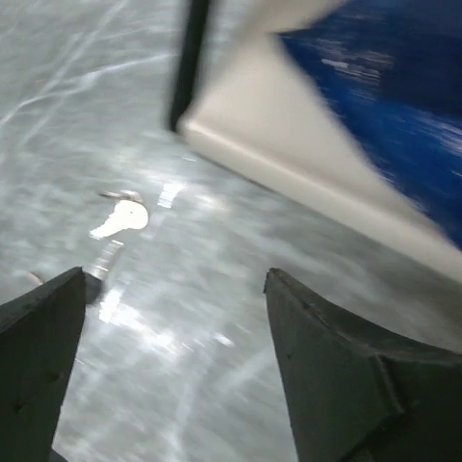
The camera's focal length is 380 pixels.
Input: The silver key near (120, 218): move left or right to align with the gripper?
Output: Right
Input: Would a 6.2 cm forward shift leave the gripper's fingertips short of the silver key near (120, 218)? (Y/N)
Output: Y
